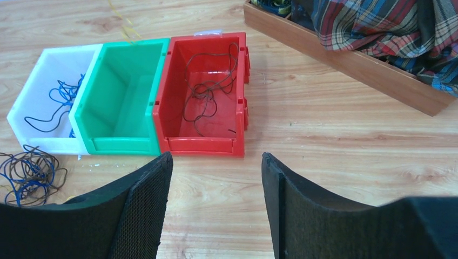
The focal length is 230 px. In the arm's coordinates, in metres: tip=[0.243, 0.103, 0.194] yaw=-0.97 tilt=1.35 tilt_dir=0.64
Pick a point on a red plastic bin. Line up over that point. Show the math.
Red plastic bin: pixel (200, 145)
Where the gripper would land: (246, 205)
Offset right in the image ≈ -0.056 m
Offset up in the image ≈ 0.074 m
Image right, in the arm's axes = (cos(yaw), sin(yaw)) = (cos(-0.97), sin(-0.97)) = (0.565, -0.825)
Image up, in the arm's axes = (-sin(yaw), cos(yaw)) = (0.825, 0.565)
Move = offset right × image right + offset up × image up = -0.056 × (0.565, -0.825) + 0.074 × (0.825, 0.565) = (0.029, 0.088) m
Target = tip + move = (0.243, 0.103) + (0.029, 0.088) = (0.272, 0.191) m
Distance to move = √(0.029² + 0.088²) = 0.093 m
Lined up to begin with (within 0.02 m)? 0.093 ≥ 0.02, so no
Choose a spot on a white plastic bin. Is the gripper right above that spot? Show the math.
White plastic bin: pixel (40, 75)
Where the gripper would land: (246, 205)
Offset right in the image ≈ -0.338 m
Offset up in the image ≈ 0.210 m
Image right, in the arm's axes = (cos(yaw), sin(yaw)) = (cos(-0.97), sin(-0.97)) = (0.565, -0.825)
Image up, in the arm's axes = (-sin(yaw), cos(yaw)) = (0.825, 0.565)
Move = offset right × image right + offset up × image up = -0.338 × (0.565, -0.825) + 0.210 × (0.825, 0.565) = (-0.018, 0.397) m
Target = tip + move = (0.243, 0.103) + (-0.018, 0.397) = (0.225, 0.500) m
Distance to move = √((-0.018)² + 0.397²) = 0.397 m
Lined up (within 0.02 m)? 0.397 ≥ 0.02, so no
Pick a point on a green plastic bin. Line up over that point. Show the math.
Green plastic bin: pixel (121, 145)
Where the gripper would land: (246, 205)
Offset right in the image ≈ -0.176 m
Offset up in the image ≈ 0.082 m
Image right, in the arm's axes = (cos(yaw), sin(yaw)) = (cos(-0.97), sin(-0.97)) = (0.565, -0.825)
Image up, in the arm's axes = (-sin(yaw), cos(yaw)) = (0.825, 0.565)
Move = offset right × image right + offset up × image up = -0.176 × (0.565, -0.825) + 0.082 × (0.825, 0.565) = (-0.032, 0.192) m
Target = tip + move = (0.243, 0.103) + (-0.032, 0.192) = (0.211, 0.295) m
Distance to move = √((-0.032)² + 0.192²) = 0.195 m
Lined up to begin with (within 0.02 m)? 0.195 ≥ 0.02, so no
